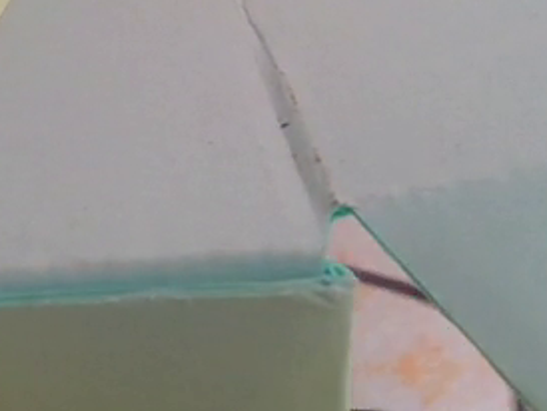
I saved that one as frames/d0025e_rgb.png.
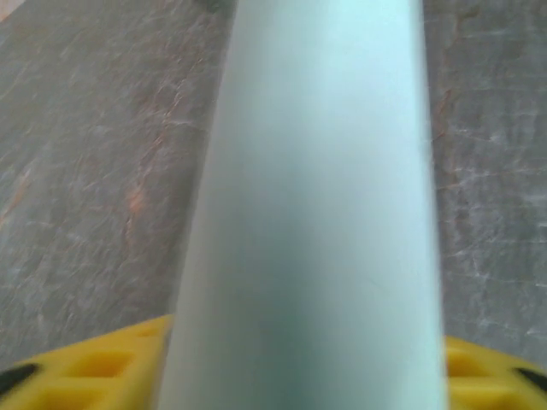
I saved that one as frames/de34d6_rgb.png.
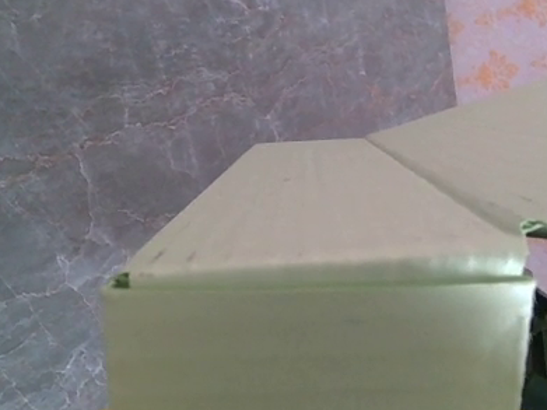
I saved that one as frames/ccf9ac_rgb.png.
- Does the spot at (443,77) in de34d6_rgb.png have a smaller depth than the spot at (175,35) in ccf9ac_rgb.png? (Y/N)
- Y
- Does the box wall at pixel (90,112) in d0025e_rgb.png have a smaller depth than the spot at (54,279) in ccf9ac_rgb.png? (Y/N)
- Y
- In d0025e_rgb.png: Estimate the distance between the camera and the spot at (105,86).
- 0.079 m
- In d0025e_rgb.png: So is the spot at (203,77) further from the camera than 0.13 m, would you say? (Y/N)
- N
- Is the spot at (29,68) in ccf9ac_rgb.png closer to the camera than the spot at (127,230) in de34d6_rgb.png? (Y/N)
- N
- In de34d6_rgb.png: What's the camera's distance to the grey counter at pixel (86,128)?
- 0.252 m
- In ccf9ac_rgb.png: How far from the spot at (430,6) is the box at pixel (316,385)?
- 0.639 m
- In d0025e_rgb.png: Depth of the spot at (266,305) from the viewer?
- 0.055 m
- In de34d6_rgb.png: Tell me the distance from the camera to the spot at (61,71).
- 0.300 m
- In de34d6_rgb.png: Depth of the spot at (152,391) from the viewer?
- 0.067 m
